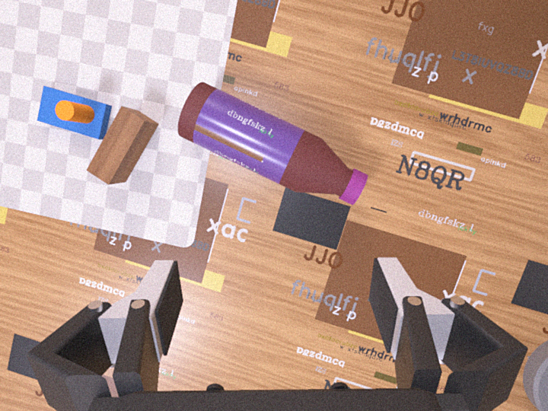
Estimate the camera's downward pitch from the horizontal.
81 degrees
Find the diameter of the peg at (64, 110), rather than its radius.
1.7 centimetres
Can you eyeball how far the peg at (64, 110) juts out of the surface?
3.3 centimetres
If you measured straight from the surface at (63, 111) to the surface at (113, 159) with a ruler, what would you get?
5.8 centimetres
